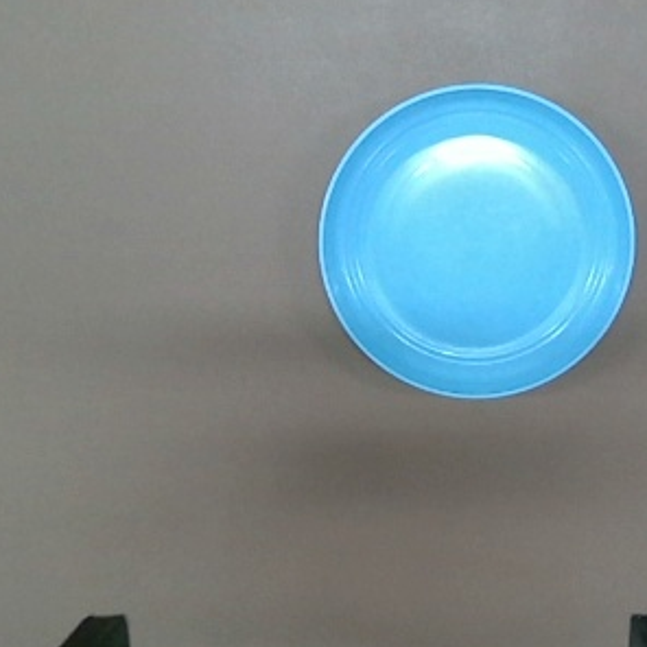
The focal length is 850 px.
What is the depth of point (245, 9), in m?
0.528
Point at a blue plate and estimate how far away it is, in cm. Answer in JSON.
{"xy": [479, 237], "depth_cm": 54.8}
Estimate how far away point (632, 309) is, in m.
0.563
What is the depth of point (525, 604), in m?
0.602
